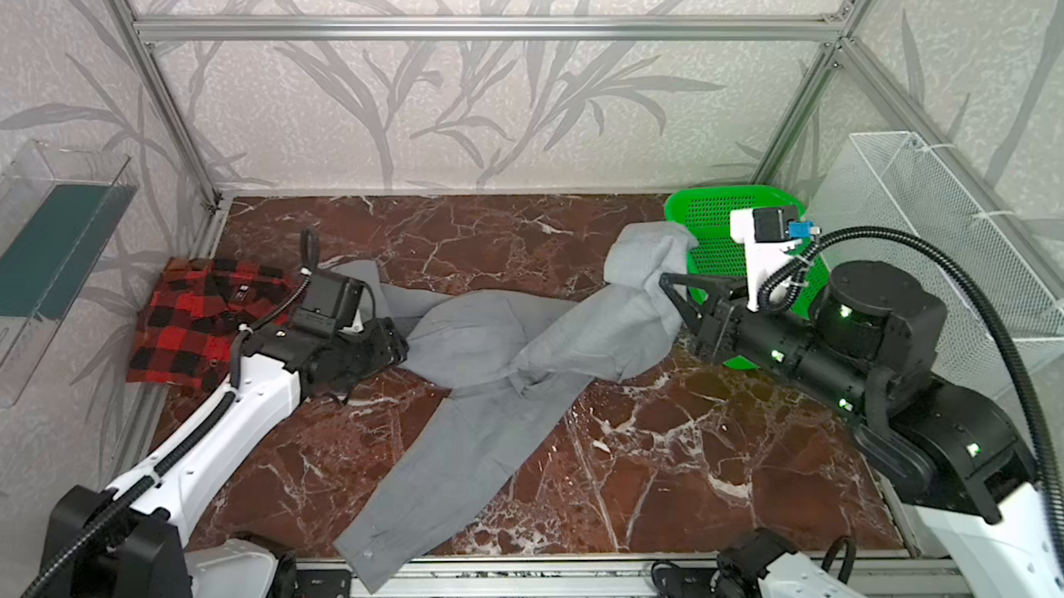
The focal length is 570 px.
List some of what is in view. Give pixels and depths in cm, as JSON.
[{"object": "aluminium frame horizontal bar", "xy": [144, 25], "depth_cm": 96.4}]
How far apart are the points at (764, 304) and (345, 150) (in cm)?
90.9
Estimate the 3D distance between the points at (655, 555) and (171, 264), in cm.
95.4
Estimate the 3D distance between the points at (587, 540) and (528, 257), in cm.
51.9
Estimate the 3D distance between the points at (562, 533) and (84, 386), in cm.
75.3
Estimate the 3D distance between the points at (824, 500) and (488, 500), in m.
0.500
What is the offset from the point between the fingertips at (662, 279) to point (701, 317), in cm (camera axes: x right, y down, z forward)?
2.2, 3.4, -4.4
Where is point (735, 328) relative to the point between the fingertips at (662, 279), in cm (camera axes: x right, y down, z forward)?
3.3, 3.9, -8.8
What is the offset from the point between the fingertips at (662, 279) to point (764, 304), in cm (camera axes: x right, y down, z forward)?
4.9, 1.6, -10.8
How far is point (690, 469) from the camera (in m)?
0.872
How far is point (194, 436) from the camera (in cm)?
48.0
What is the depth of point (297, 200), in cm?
124.3
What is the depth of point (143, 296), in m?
1.028
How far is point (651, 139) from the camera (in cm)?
119.6
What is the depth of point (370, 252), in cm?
115.4
